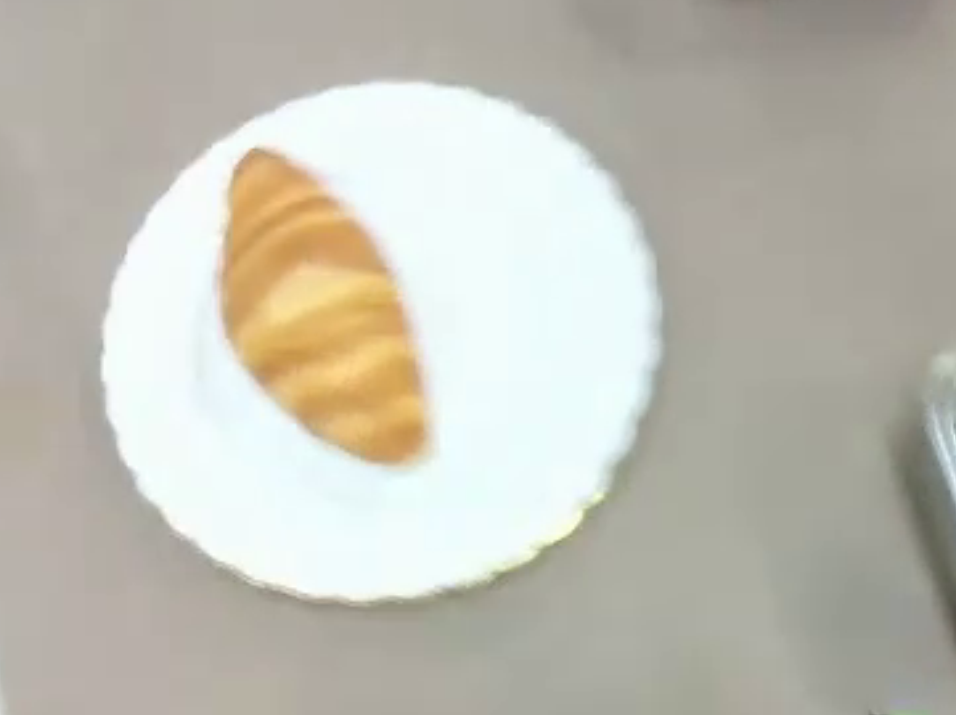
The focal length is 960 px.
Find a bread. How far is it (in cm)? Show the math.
Position in the image: (313, 308)
Edges: (237, 353), (390, 276)
Size in pixels = sqrt((390 - 237)^2 + (353 - 276)^2) = 171 px
Physical size ≈ 6.4 cm
Distance = focal length * physical size / size in pixels = 960 * 6.4 / 171 = 35.9 cm
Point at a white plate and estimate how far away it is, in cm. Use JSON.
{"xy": [507, 234], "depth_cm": 38.4}
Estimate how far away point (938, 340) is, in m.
0.376
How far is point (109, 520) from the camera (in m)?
0.361
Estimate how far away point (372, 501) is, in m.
0.353
